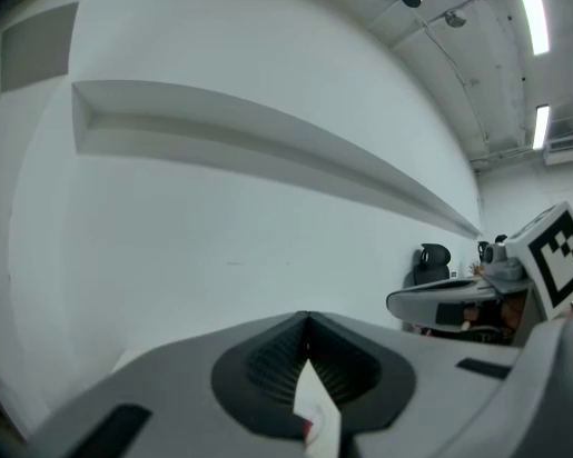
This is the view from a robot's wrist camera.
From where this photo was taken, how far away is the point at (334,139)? 53.2 cm.
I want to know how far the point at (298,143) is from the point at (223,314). 63.1 cm.
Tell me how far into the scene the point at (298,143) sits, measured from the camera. 59.0 cm.
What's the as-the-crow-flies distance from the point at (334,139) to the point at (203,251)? 55.8 cm.
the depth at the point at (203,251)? 46.2 cm.
